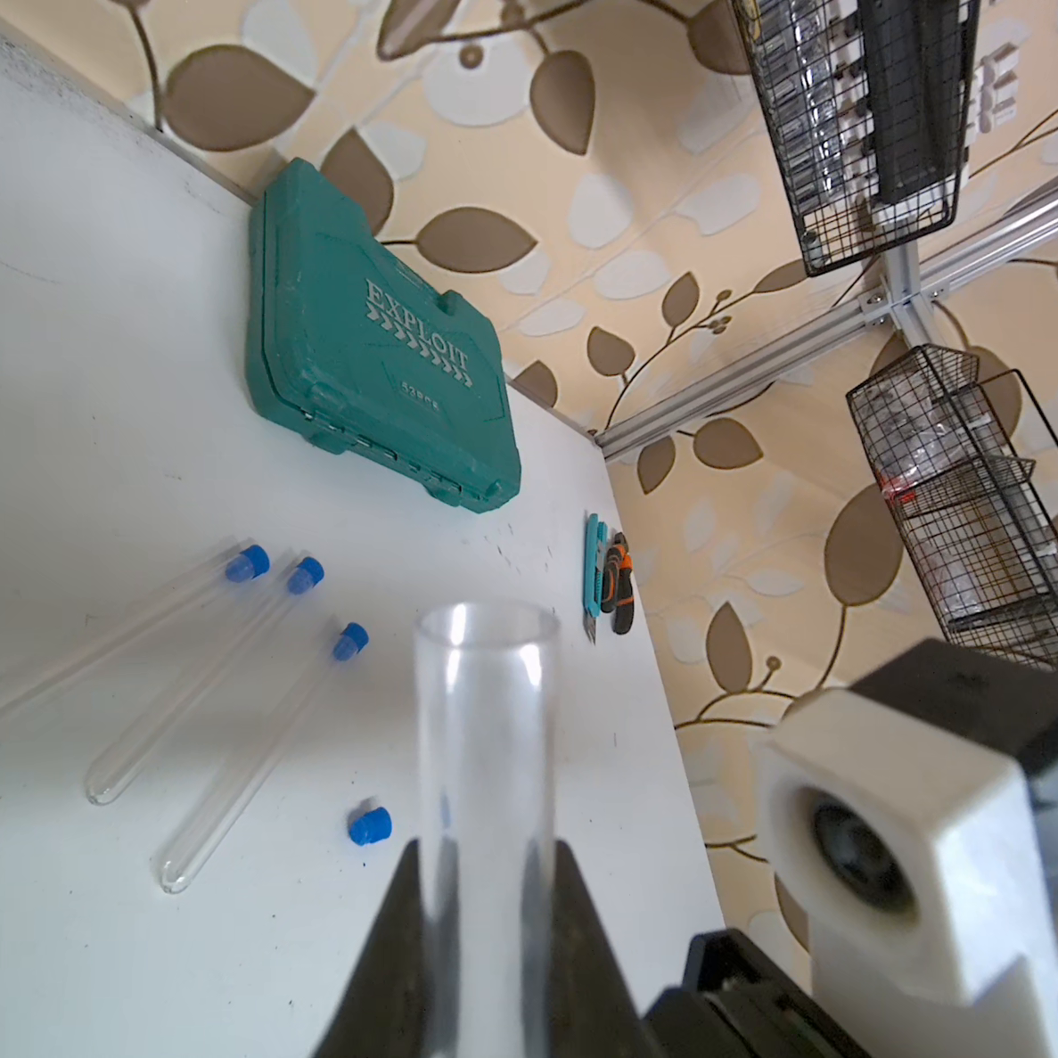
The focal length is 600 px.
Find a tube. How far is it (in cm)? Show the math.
Position in the image: (493, 852)
Edge pixels: (420, 836), (553, 836)
Apparent span = 553 - 420 = 133 px
Physical span: about 1.9 cm
Depth = focal length * physical span / apparent span = 600 * 1.9 / 133 = 8.6 cm
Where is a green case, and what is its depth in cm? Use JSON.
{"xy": [374, 362], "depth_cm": 41.2}
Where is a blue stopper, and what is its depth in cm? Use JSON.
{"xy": [368, 830], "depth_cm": 33.4}
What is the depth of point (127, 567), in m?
0.286
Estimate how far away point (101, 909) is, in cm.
23.4
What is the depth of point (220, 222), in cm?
41.7
